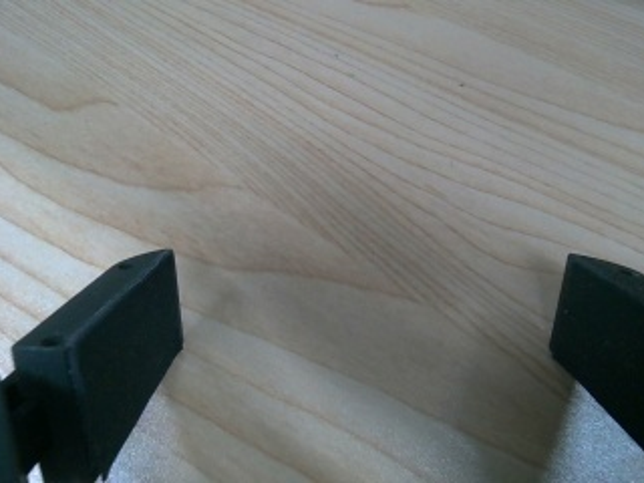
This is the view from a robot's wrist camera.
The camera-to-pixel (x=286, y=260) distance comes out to 70 millimeters.
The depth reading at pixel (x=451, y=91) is 88 millimeters.
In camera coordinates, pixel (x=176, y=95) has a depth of 87 millimeters.
